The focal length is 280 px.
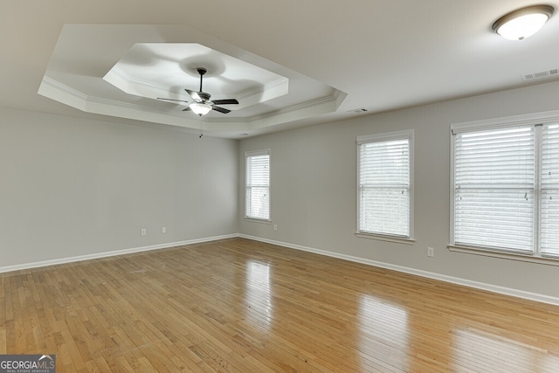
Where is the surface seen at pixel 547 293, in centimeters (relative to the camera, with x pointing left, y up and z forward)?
(-314, -126, 332)

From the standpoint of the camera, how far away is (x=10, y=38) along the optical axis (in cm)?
236

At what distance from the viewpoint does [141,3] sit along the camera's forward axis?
1907 millimetres

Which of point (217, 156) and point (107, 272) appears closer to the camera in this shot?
point (107, 272)

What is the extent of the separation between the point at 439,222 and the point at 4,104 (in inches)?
266

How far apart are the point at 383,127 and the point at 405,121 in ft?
1.24

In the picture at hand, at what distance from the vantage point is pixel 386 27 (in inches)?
87.0

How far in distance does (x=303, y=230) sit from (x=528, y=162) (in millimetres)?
3821

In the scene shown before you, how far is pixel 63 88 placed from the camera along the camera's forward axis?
4.20m

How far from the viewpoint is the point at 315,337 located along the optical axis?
2529 millimetres

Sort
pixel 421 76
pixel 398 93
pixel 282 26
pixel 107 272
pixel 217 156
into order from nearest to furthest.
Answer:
pixel 282 26 < pixel 421 76 < pixel 398 93 < pixel 107 272 < pixel 217 156

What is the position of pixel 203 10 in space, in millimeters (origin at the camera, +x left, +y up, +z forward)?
(527, 1225, 1973)

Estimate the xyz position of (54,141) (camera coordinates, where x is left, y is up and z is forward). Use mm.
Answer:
(3896, 772, 4898)

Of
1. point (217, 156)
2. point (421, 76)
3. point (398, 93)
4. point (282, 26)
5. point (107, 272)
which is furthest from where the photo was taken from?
point (217, 156)

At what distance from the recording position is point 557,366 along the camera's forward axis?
214 centimetres

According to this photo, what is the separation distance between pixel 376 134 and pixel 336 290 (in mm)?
2712

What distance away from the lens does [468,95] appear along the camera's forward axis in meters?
3.83

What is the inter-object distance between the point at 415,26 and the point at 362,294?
9.60 feet

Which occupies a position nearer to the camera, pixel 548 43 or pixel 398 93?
pixel 548 43

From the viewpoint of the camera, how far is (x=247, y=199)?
7.42 m

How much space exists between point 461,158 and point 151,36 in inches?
160

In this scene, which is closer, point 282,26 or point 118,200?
point 282,26

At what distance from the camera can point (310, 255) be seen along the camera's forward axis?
5586 millimetres
